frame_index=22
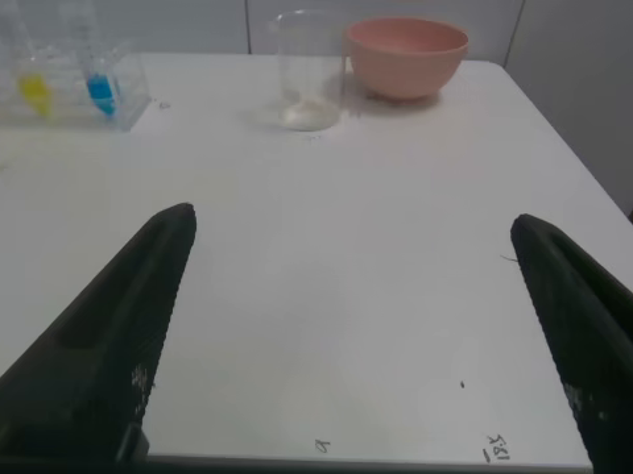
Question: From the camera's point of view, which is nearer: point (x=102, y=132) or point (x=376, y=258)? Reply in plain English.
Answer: Point (x=376, y=258), by the look of it.

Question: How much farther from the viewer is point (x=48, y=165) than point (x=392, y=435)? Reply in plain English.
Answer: 19.9 cm behind.

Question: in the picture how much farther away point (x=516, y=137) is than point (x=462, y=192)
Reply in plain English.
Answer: 8.3 cm farther.

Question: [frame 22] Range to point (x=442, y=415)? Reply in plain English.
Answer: Looks like 23.2 cm.

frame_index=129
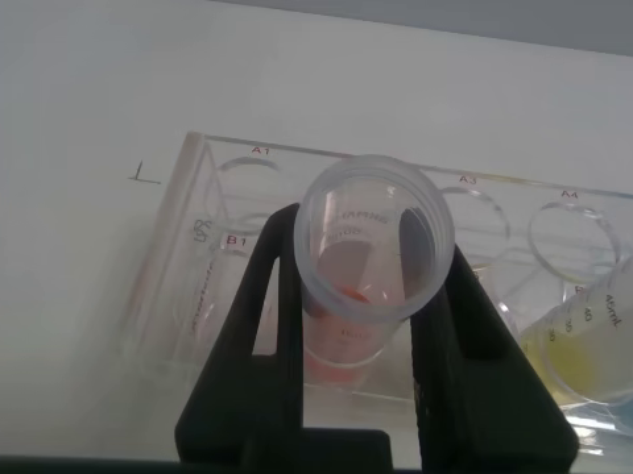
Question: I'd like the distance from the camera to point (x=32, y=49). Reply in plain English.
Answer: About 28.3 cm from the camera.

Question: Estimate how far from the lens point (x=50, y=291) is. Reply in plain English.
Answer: Depth: 20.2 cm.

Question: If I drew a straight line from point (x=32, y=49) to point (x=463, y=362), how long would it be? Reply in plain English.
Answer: It comes to 33.2 cm.

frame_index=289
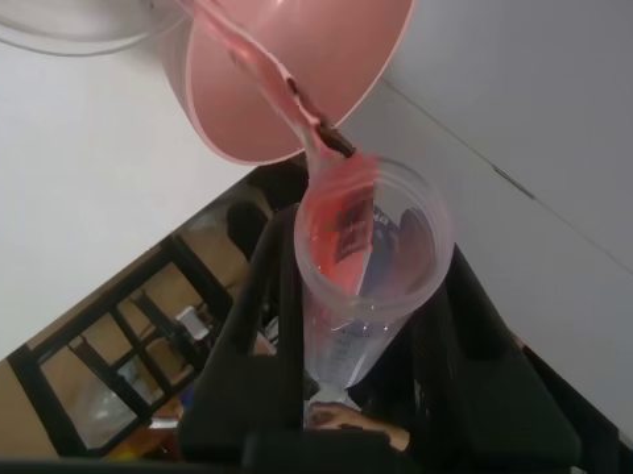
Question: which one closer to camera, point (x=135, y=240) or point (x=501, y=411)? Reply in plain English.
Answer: It looks like point (x=501, y=411) is nearer.

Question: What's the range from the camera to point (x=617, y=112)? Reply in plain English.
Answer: Maybe 26.1 cm.

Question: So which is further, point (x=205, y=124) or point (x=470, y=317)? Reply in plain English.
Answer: Point (x=205, y=124) is deeper.

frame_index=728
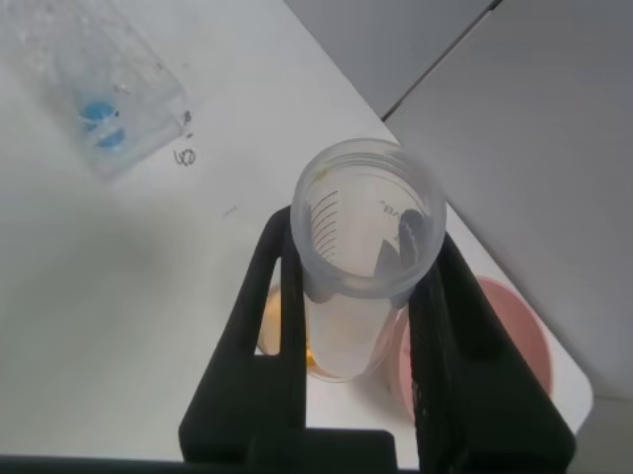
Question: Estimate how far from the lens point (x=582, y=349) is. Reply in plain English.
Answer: 45.3 cm from the camera.

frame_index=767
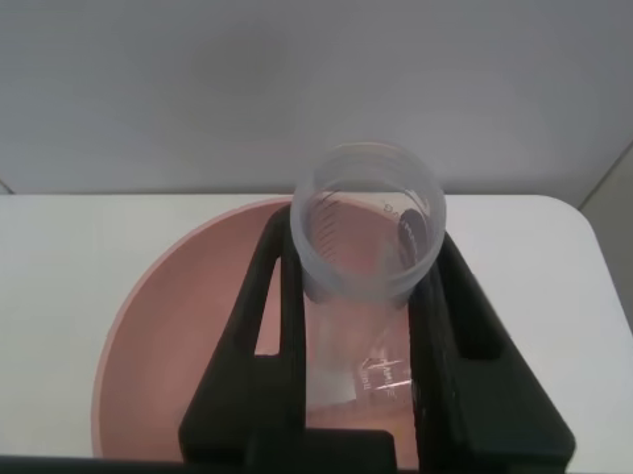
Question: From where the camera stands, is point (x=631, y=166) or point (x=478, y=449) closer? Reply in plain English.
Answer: Pretty sure it's point (x=478, y=449).

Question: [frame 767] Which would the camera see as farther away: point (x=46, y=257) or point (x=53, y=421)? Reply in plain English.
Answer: The farther one is point (x=46, y=257).

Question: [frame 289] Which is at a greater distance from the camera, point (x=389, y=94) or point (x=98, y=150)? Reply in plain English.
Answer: Point (x=389, y=94) is further away.

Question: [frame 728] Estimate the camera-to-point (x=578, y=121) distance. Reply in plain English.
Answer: About 30.4 cm.

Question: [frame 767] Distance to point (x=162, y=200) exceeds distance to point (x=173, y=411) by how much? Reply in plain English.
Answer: 11.0 cm behind.

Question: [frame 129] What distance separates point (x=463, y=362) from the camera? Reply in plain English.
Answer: Roughly 7.7 cm.

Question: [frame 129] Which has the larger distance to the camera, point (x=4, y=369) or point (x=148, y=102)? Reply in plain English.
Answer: Point (x=148, y=102) sits farther back.

